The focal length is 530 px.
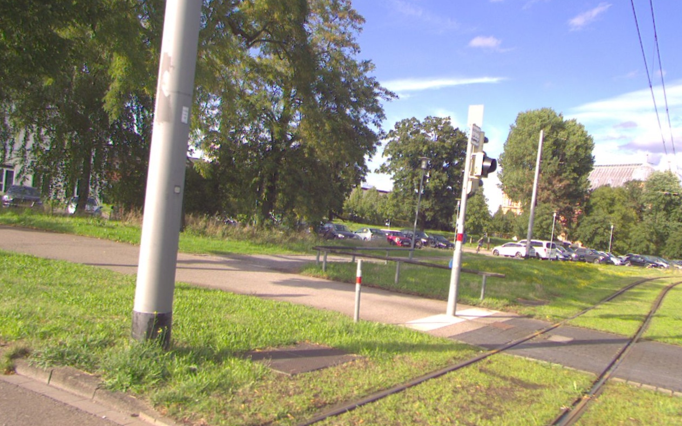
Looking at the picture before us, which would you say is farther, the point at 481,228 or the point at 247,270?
the point at 481,228

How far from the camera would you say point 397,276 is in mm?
12978

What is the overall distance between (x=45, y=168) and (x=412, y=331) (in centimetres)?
2265

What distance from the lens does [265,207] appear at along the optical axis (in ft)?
89.6

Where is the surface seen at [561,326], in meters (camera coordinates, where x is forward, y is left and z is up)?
(10.23, -4.42, -2.19)

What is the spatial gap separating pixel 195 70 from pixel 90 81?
2168 cm

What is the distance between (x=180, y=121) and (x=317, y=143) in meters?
19.5

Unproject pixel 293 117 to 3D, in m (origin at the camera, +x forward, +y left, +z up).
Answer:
(26.49, 2.24, 4.46)

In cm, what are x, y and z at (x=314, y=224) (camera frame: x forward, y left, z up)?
(2692, 129, -58)

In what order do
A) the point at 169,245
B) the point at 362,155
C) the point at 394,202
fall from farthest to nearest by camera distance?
the point at 394,202 > the point at 362,155 > the point at 169,245

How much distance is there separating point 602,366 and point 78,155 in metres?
22.9

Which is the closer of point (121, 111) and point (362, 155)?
point (121, 111)

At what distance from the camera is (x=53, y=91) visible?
2260 centimetres

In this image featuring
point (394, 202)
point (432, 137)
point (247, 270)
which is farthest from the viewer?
point (432, 137)

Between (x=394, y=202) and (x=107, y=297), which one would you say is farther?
(x=394, y=202)

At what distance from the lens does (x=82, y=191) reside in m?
26.5

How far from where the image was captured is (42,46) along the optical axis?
31.7 ft

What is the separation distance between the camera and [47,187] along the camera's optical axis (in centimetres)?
2543

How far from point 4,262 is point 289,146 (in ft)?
52.0

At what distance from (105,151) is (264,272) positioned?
47.4ft

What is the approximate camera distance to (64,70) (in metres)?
9.95

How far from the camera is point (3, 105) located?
1021 inches

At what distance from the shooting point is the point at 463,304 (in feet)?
38.1
